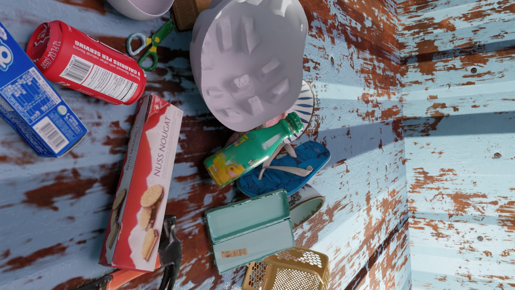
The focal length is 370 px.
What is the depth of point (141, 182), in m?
0.558
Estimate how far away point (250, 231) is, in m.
0.766
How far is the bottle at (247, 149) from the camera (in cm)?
74.3
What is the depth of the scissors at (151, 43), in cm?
64.3
